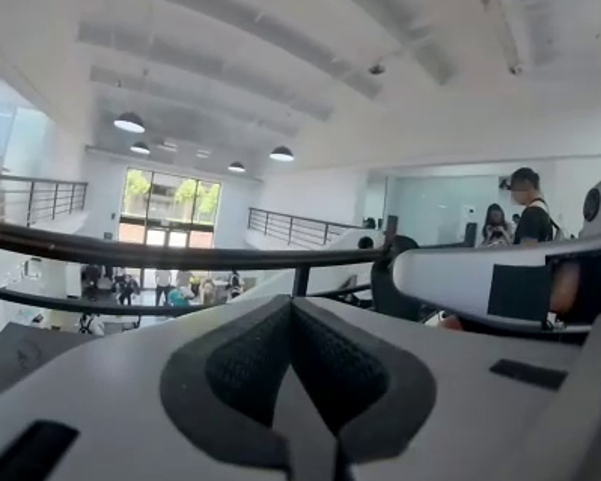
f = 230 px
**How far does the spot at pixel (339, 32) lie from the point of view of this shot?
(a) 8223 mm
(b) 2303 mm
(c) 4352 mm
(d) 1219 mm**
(b)

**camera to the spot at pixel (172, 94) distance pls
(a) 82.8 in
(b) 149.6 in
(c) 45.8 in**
(b)

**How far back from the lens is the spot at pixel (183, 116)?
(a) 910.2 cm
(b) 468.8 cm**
(b)

